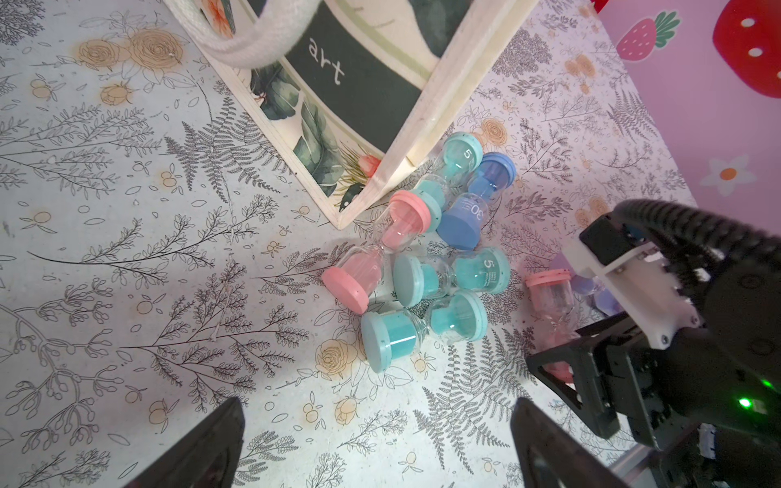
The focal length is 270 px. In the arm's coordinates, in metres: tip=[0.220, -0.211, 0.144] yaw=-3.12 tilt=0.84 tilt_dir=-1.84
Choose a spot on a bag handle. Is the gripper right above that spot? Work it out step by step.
Bag handle: at (253, 49)
Spot straight below the gripper: (328, 376)
Offset right in the image ≈ -0.060 m
Offset up in the image ≈ 0.137 m
Image right, in the arm's axes = (cos(yaw), sin(yaw)) = (cos(-3.12), sin(-3.12)) = (-1.000, -0.022)
Image up, in the arm's axes = (-sin(yaw), cos(yaw)) = (0.022, -1.000)
Move = offset right × image right + offset up × image up = -0.060 × (-1.000, -0.022) + 0.137 × (0.022, -1.000) = (0.063, -0.136) m
New position = tip + move = (0.220, -0.211) + (0.063, -0.136) = (0.283, -0.347) m
Length of the move = √(0.063² + (-0.136)²) = 0.150 m
Lined up (within 0.02 m)? 0.150 ≥ 0.02, so no
